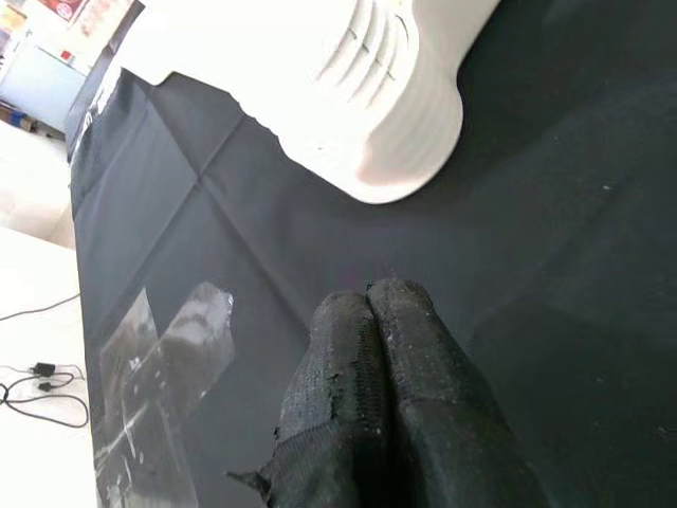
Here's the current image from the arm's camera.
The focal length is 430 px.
Camera-to-pixel (570, 396) range?
[a] 4.8 inches [b] 10.4 inches [c] 22.7 inches
a
Camera-to-pixel (659, 379) range?
[a] 0.5 inches [b] 4.4 inches [c] 2.2 inches [d] 1.1 inches
b
Camera-to-pixel (465, 210) range?
[a] 3.2 inches [b] 6.4 inches
b
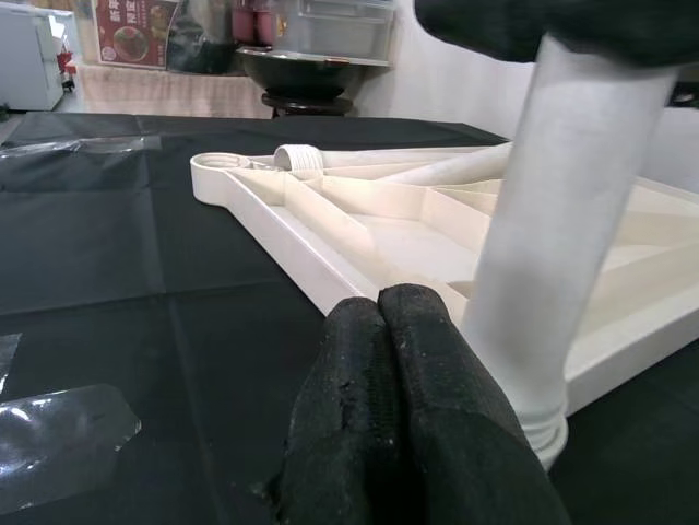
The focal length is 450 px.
Camera-to-pixel (106, 101) range?
[a] 43.8 inches [b] 80.1 inches [c] 146.7 inches
a
Camera-to-pixel (151, 223) range?
[a] 13.9 inches [b] 6.4 inches
a
Camera-to-pixel (371, 342) range?
[a] 2.9 inches [b] 5.1 inches
a
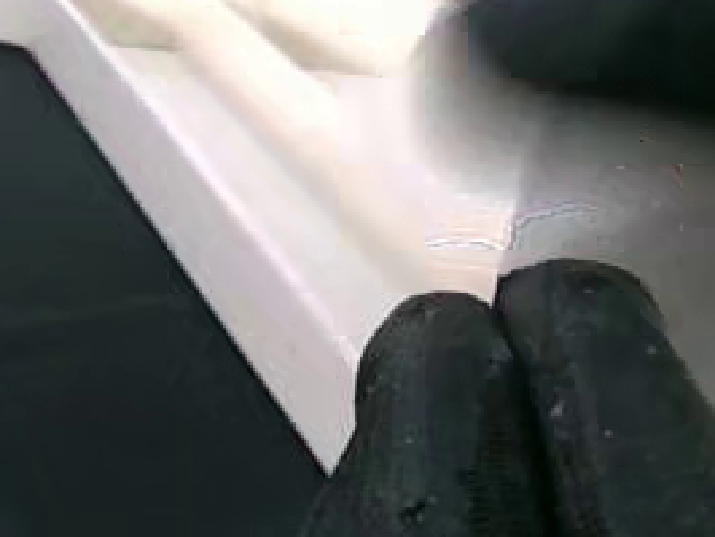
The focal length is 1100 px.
Camera-to-pixel (563, 358) range?
[a] 3.0 inches [b] 4.3 inches [c] 2.1 inches
a
Camera-to-pixel (603, 460) range?
[a] 3.9 inches [b] 2.6 inches
b
Camera-to-pixel (25, 30) range?
[a] 15.0 inches [b] 3.9 inches [c] 9.5 inches [d] 6.1 inches
a
